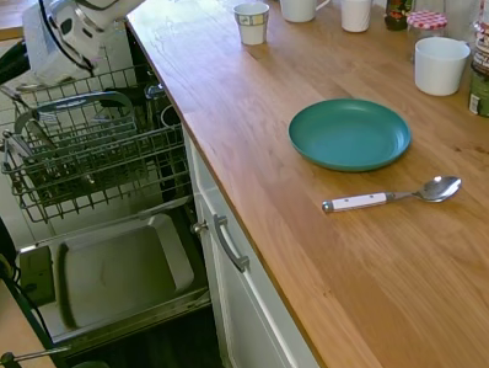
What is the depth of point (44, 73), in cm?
79.5
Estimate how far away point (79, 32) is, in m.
0.811
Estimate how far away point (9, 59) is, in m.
0.859
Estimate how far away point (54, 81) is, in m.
0.813
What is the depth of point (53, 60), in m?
0.790
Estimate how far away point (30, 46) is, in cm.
83.8
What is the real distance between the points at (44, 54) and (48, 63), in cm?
3.1
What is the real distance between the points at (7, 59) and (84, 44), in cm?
16.6
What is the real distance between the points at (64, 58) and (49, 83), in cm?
5.1
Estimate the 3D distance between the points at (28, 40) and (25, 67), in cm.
4.8
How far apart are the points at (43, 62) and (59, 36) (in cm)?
5.0
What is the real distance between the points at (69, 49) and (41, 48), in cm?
5.9
